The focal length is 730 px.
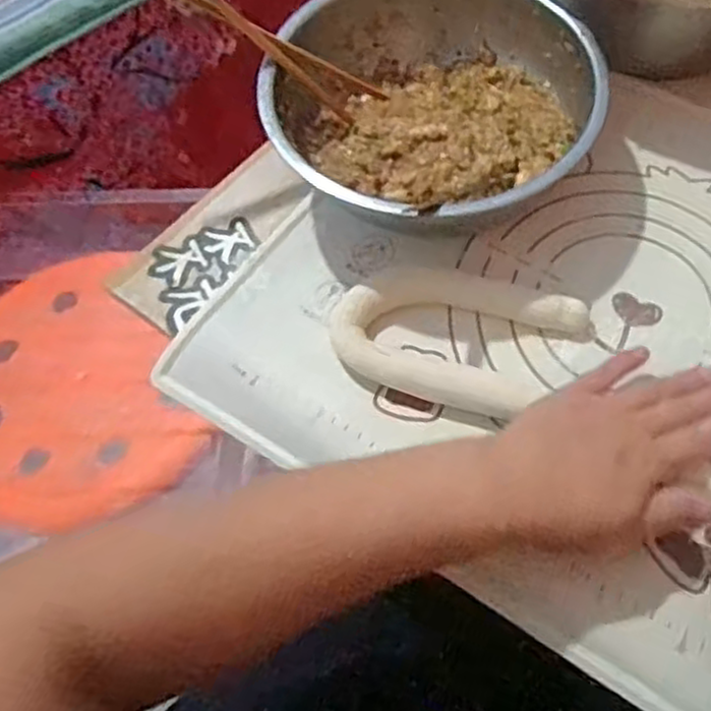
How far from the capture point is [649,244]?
484 millimetres

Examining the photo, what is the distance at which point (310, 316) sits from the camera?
1.627ft

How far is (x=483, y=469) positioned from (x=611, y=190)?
255 mm

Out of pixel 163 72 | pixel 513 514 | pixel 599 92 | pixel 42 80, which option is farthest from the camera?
pixel 163 72

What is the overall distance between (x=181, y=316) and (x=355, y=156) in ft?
0.51

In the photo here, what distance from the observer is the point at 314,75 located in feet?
1.74

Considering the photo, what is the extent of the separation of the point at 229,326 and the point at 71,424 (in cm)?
31.2

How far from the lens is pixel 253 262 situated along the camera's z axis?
52.7cm

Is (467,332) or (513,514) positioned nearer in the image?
(513,514)

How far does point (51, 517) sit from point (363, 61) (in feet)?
1.56

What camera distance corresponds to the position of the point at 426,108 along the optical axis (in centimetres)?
52.3

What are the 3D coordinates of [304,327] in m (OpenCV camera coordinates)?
(-0.028, -0.022, 0.493)

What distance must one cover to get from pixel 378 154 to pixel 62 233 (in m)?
0.50

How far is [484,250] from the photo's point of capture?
19.83 inches

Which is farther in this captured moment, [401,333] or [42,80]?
[42,80]

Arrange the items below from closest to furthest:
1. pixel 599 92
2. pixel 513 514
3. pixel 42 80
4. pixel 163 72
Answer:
1. pixel 513 514
2. pixel 599 92
3. pixel 42 80
4. pixel 163 72

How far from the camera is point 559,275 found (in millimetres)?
484

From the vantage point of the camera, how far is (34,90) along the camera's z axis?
2.595 ft

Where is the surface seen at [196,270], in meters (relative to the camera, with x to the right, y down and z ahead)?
(-0.103, -0.063, 0.533)

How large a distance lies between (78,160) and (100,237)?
0.292 feet

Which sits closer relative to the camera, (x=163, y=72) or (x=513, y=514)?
(x=513, y=514)

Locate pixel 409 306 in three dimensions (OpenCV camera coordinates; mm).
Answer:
(39, -35, 491)

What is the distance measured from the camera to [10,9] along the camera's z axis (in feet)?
2.52
